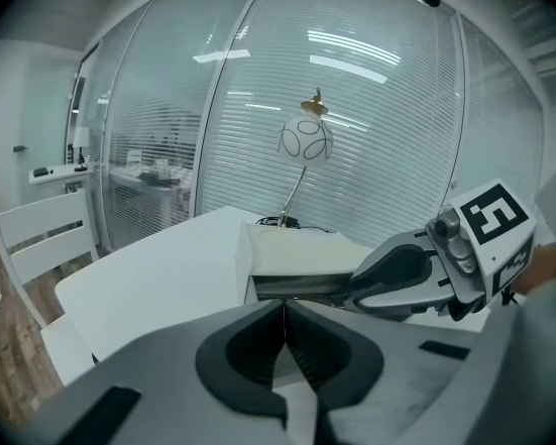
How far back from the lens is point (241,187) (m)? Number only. 0.641
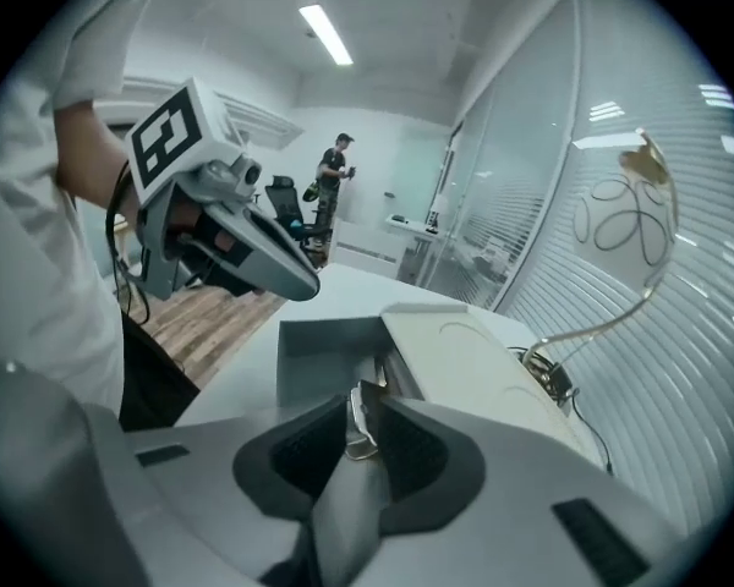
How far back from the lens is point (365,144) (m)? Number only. 2.688
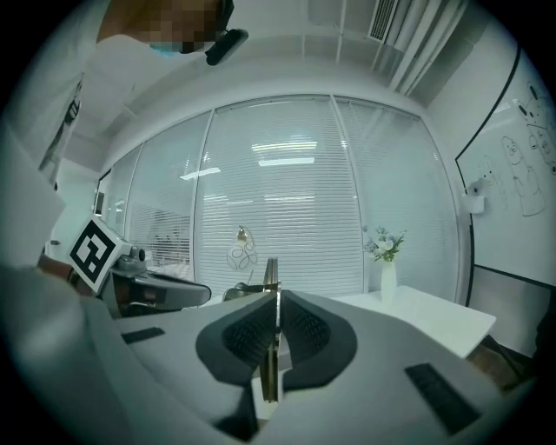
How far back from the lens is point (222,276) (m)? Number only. 0.760
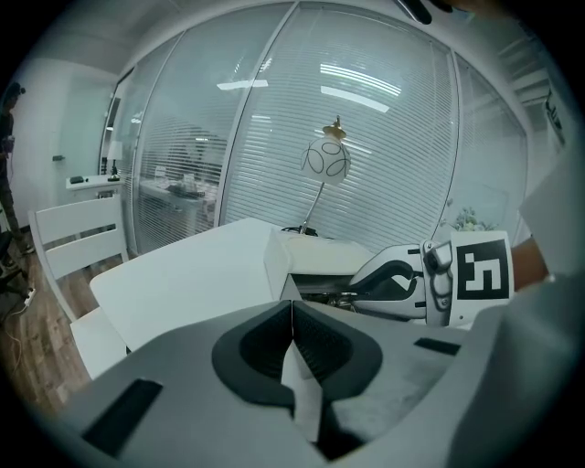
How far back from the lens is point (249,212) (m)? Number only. 0.666
